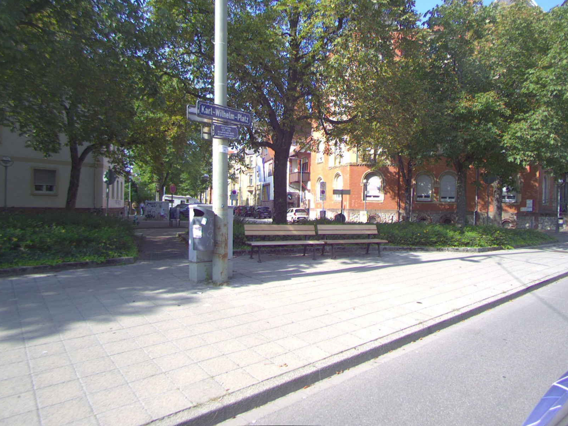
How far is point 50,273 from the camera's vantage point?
6111mm

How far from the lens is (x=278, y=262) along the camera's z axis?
27.1 feet

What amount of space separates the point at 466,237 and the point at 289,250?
6346 millimetres

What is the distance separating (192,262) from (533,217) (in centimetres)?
3104

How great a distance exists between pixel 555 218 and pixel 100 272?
32789 mm

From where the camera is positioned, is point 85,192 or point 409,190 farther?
point 409,190

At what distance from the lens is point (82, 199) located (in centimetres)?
2443

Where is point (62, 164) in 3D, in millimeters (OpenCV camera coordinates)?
(-14948, -3112, 23655)

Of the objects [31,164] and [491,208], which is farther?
[491,208]

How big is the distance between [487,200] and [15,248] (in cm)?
3200

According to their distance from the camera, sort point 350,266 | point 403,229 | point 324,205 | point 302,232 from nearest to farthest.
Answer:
point 350,266 → point 302,232 → point 403,229 → point 324,205

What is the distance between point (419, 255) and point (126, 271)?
299 inches

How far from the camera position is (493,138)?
14.1 meters

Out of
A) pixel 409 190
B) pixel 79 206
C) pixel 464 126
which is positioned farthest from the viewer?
pixel 409 190

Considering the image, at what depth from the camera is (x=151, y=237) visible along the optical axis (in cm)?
1489

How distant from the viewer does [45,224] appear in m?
8.71

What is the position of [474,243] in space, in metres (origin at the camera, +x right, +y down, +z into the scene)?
(6.44, 0.99, 11.94)

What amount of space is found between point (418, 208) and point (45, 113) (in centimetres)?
2793

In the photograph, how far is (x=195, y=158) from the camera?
150ft

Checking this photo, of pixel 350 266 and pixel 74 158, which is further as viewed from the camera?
pixel 74 158

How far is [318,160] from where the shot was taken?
38.5m

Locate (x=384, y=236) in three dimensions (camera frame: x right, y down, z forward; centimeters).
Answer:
(336, 77, 1176)

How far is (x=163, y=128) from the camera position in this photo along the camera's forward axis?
568 inches
